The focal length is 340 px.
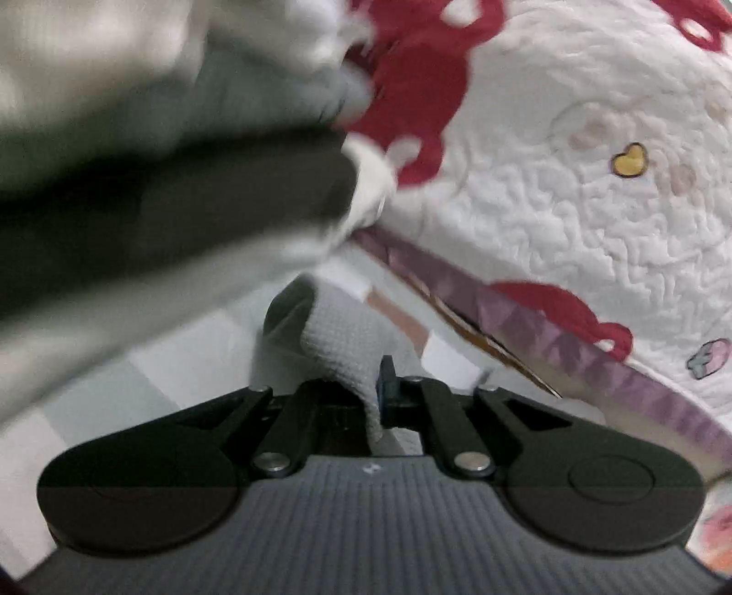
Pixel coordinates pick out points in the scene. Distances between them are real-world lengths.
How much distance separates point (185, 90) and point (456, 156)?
9.87 inches

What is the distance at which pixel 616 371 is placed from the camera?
0.316m

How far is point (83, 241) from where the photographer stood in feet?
0.318

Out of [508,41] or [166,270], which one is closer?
[166,270]

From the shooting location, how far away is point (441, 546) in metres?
0.040

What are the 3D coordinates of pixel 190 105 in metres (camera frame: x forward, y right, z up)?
(0.115, -0.075, 0.075)

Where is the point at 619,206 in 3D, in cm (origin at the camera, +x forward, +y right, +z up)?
(25.6, 23.7, 7.4)

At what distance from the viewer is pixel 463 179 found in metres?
0.304

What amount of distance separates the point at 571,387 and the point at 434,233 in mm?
251

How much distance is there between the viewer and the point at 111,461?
0.049 m

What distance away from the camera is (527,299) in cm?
32.4

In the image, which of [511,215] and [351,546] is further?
[511,215]

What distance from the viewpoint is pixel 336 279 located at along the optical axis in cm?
29.1

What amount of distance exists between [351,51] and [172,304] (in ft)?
0.925

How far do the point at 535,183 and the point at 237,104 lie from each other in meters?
0.258

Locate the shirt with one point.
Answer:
(347, 347)

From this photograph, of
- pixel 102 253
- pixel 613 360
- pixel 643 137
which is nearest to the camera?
pixel 102 253

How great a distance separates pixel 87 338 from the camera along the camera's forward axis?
11.7cm

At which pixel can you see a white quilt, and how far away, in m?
(594, 206), 0.266 m
